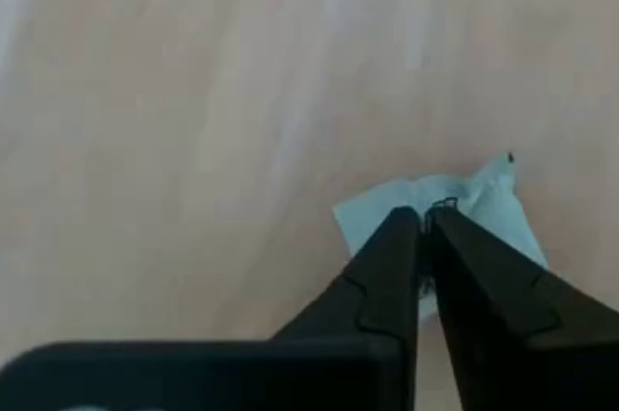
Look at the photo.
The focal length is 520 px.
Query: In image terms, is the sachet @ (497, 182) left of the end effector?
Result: nope
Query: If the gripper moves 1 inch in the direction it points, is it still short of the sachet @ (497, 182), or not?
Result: nope
